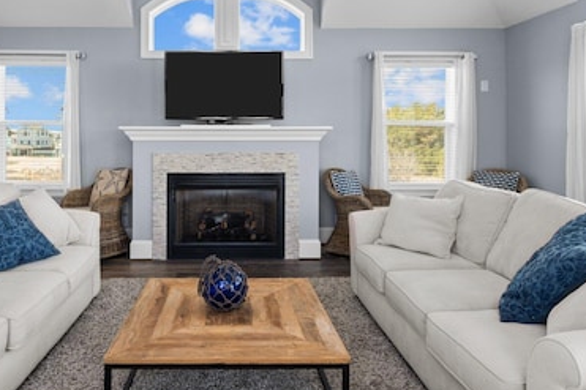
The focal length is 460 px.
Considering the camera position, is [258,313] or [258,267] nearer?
[258,313]

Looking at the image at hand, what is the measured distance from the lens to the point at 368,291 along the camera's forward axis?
3289 mm

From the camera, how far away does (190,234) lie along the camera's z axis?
188 inches

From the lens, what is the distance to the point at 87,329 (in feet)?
9.37

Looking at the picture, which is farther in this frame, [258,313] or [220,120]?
[220,120]

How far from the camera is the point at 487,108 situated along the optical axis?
553 centimetres

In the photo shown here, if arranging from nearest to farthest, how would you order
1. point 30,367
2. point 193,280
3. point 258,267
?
point 30,367, point 193,280, point 258,267

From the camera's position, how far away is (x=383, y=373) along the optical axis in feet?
8.45

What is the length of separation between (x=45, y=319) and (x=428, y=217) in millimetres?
2480

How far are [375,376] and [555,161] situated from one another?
3361 millimetres

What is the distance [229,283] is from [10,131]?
408 centimetres

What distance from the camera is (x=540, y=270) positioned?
2127 mm

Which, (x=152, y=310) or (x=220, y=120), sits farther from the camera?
(x=220, y=120)

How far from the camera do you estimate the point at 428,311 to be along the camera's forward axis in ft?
7.60

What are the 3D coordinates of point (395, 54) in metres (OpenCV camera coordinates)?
(1.13, -1.61, 5.20)

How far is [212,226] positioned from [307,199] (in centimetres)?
104

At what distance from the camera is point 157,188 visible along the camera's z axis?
15.0 ft

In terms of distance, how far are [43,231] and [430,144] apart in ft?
14.0

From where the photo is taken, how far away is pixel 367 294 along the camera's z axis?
3.33 meters

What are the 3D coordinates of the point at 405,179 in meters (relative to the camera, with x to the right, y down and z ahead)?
(1.26, -0.21, 5.56)

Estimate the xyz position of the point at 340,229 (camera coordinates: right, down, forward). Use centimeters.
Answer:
(46, 34, 500)

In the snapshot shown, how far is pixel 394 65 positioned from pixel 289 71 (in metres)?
1.21

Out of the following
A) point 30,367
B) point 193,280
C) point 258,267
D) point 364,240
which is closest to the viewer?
point 30,367
